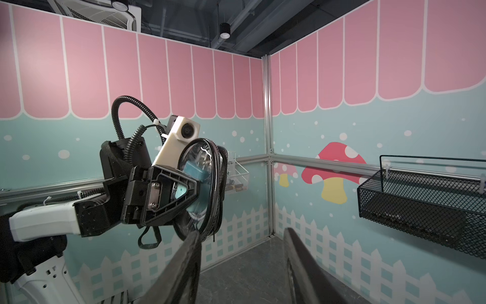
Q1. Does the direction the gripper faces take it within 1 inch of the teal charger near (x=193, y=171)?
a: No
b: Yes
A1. a

